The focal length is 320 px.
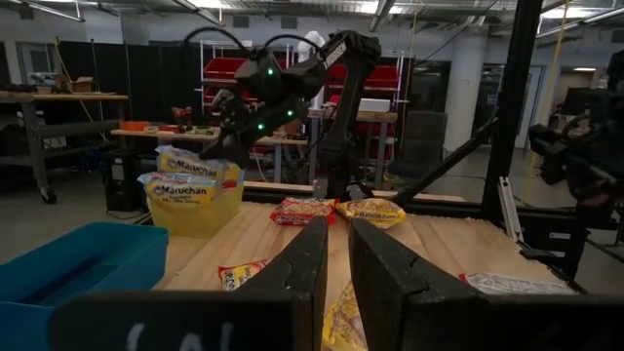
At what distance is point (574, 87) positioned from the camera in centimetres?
467.9

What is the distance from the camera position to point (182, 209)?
1.950ft

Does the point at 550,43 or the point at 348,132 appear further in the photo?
the point at 550,43

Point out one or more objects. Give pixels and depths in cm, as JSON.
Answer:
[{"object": "yellow bin", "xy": [195, 207], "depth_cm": 59.2}]

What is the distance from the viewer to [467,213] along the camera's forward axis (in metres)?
0.769

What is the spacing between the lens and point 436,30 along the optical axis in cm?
477.8

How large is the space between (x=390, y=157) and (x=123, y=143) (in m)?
2.939

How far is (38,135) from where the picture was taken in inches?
121.01

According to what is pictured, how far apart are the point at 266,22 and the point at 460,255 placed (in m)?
5.014

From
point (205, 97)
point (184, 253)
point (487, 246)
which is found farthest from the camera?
point (205, 97)

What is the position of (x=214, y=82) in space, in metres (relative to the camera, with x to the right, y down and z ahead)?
(-1.395, -1.359, 4.422)

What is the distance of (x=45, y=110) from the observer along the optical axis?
344.1 centimetres

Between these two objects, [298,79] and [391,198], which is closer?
[298,79]

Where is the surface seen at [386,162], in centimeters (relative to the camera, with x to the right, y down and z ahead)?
(79.1, -18.4, 346.2)

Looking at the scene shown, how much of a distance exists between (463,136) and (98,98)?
16.371 ft

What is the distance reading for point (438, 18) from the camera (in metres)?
4.713

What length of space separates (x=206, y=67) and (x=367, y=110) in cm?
280.9

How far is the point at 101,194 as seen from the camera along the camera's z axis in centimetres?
334.1
